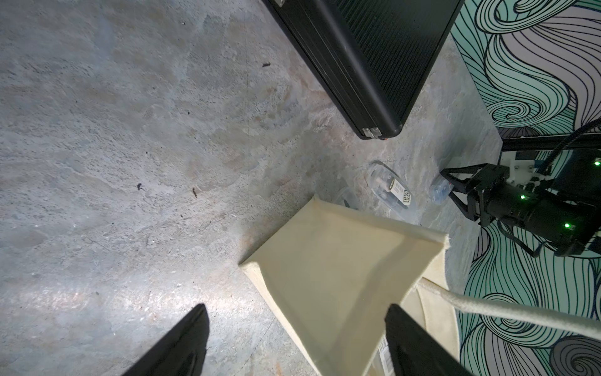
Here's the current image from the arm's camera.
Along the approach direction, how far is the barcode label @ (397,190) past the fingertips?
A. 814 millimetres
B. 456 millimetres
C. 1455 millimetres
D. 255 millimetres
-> D.
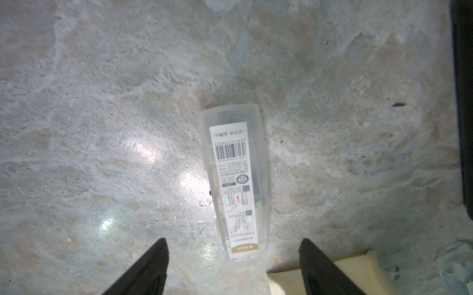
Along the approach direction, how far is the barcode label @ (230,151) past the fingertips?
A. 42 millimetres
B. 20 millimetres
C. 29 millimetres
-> A.
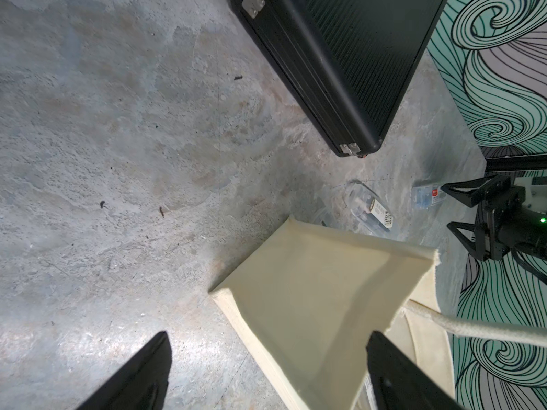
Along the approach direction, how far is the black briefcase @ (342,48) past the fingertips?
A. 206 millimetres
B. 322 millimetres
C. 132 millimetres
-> A.
